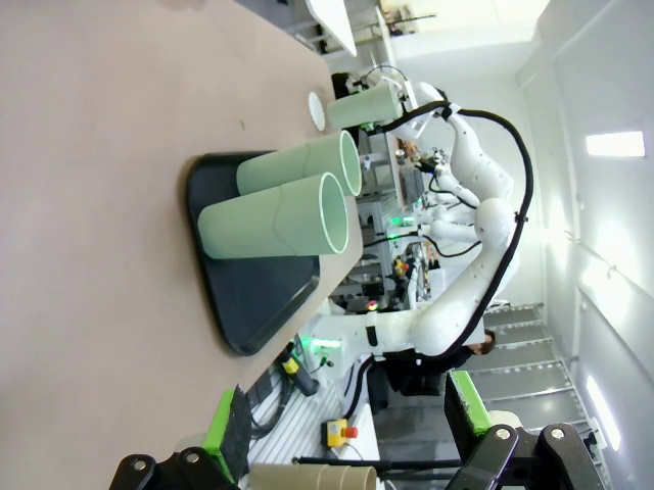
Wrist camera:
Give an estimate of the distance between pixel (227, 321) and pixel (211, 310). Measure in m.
about 0.031 meters
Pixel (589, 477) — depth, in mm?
about 63 millimeters
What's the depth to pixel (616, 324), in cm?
about 264.9 centimeters
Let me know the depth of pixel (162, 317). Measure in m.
about 0.346 meters
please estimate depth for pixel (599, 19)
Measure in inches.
about 83.5 inches
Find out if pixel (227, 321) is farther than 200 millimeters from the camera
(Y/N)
Y
